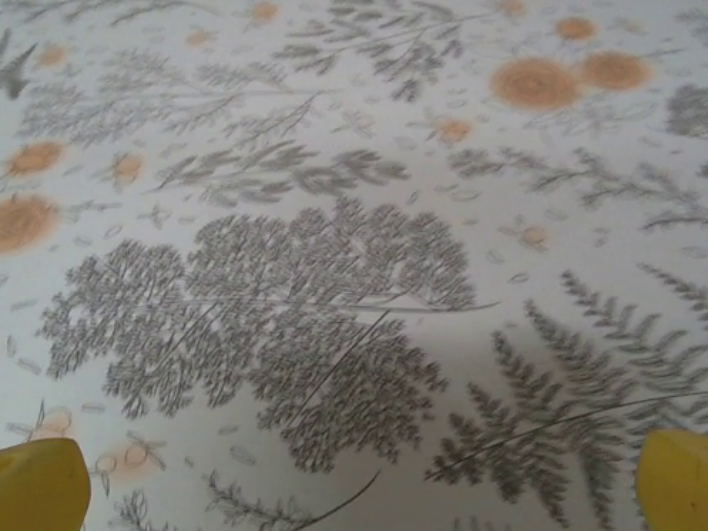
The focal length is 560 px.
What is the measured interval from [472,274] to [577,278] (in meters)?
0.038

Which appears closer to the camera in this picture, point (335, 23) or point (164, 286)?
point (164, 286)

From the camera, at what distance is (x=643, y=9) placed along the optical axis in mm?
300

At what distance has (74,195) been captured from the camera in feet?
0.773

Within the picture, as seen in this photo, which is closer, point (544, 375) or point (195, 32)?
point (544, 375)

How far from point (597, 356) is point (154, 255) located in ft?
0.541

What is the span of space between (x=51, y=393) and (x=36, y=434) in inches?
0.54

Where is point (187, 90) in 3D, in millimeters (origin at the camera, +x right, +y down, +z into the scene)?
(-83, -87, 274)

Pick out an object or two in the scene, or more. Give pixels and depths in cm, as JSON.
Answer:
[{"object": "desk", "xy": [325, 266], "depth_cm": 21.0}]

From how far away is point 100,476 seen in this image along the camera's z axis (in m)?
0.169

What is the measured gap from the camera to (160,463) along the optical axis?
0.559 feet

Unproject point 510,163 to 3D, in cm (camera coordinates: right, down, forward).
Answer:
(6.7, -4.4, 23.7)

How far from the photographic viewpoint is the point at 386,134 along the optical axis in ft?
0.820

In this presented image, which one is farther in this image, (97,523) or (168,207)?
(168,207)

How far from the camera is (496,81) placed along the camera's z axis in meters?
0.268

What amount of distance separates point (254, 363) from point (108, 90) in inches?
6.89

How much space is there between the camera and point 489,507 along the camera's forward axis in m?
0.160

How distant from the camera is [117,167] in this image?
0.804 feet
